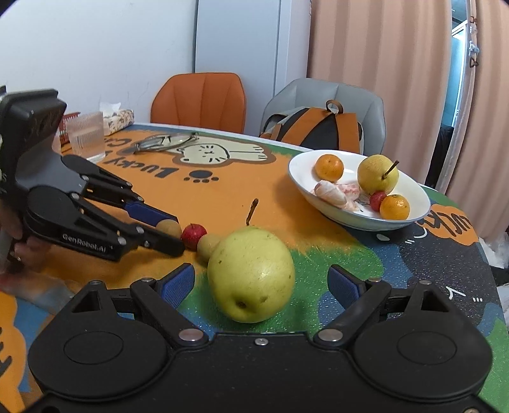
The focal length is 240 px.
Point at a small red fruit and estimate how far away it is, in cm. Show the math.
Pixel: (191, 234)
Edge pixels: (185, 246), (199, 224)
Span in the image = sqrt((199 - 185)**2 + (246 - 224)**2) = 26 px
Actual span ~ 2.5 cm
Distance = focal length * actual span / span in the image = 240 * 2.5 / 26 = 23.1 cm
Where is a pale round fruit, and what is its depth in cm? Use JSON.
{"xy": [251, 270], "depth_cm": 13.6}
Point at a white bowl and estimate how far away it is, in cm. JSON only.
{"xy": [366, 220], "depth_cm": 21.9}
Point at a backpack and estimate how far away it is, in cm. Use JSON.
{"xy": [313, 128], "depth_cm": 72.4}
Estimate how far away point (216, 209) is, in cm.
28.4
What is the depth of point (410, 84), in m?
1.068
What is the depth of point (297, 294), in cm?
18.7
